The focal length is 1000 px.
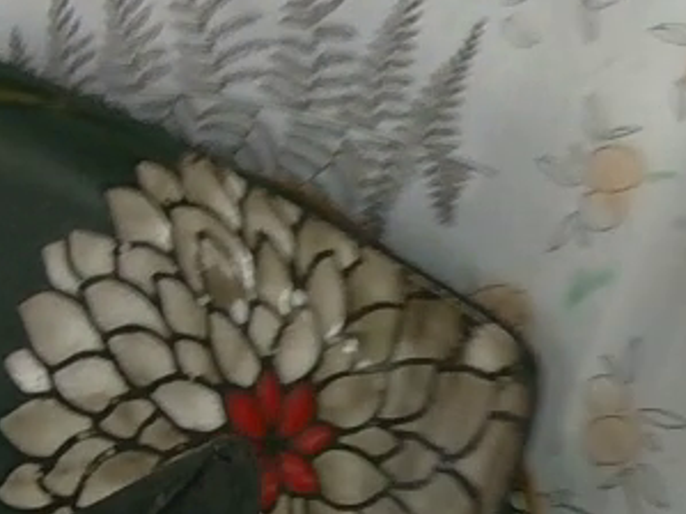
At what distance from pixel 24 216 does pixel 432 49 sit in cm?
10.2

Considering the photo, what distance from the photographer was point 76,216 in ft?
0.792

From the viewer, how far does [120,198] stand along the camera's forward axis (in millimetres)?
236

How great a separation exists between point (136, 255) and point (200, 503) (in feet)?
0.380

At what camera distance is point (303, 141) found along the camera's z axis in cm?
25.7

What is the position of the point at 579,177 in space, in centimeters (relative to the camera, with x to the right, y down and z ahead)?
(5.4, -1.8, 22.4)

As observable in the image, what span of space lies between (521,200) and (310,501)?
0.083m

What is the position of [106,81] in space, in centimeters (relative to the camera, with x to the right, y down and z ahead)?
(-6.1, -4.6, 28.7)

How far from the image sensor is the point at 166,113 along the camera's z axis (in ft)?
0.908

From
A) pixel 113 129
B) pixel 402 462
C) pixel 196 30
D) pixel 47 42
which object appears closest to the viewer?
pixel 402 462

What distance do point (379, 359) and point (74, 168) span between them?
0.273 ft

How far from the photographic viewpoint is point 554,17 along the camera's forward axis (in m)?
0.233

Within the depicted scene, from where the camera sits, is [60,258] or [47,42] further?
[47,42]

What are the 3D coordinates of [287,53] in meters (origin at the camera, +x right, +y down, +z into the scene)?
(-0.012, -0.051, 0.263)

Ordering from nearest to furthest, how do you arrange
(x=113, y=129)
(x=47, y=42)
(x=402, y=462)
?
(x=402, y=462) < (x=113, y=129) < (x=47, y=42)

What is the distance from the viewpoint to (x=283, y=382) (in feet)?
0.723

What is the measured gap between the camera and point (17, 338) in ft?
0.808

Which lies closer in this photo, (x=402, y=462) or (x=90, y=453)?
(x=402, y=462)

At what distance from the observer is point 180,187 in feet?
0.744

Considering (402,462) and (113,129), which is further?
(113,129)

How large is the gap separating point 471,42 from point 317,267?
0.070 meters

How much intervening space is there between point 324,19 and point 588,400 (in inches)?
4.61

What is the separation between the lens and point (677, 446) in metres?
0.204
